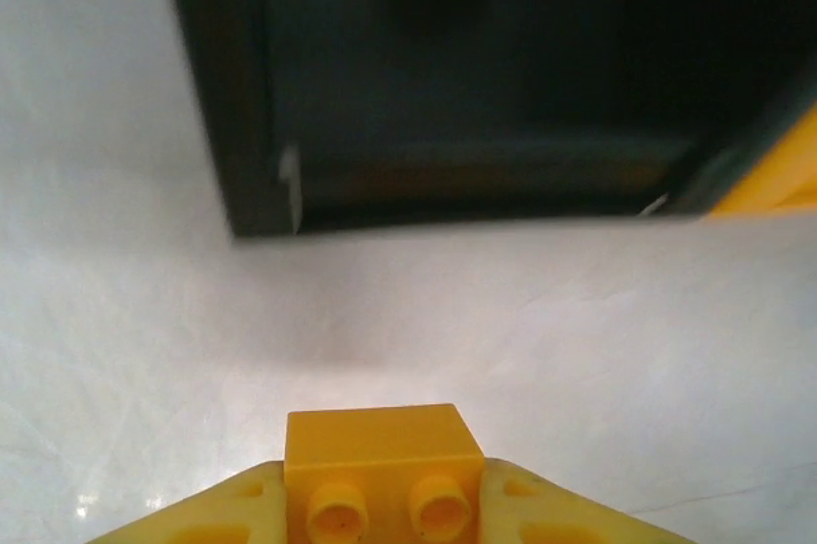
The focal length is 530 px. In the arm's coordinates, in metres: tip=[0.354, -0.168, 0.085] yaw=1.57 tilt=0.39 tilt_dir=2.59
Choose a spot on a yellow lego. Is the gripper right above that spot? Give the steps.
Yellow lego: at (380, 442)
Going straight down, the gripper lands at: (383, 495)
Gap right in the image ≈ -0.001 m
Gap up in the image ≈ 0.012 m
Image right, in the arm's axes = (cos(yaw), sin(yaw)) = (cos(1.57), sin(1.57)) = (0.001, 1.000)
Image up, in the arm's axes = (-sin(yaw), cos(yaw)) = (-1.000, 0.001)
Move = gap right × image right + gap up × image up = -0.001 × (0.001, 1.000) + 0.012 × (-1.000, 0.001) = (-0.012, -0.001) m
New position = tip + move = (0.354, -0.168) + (-0.012, -0.001) = (0.342, -0.169) m
Length of the move = √((-0.012)² + (-0.001)²) = 0.012 m
Lined up (within 0.02 m)? 0.012 < 0.02, so yes
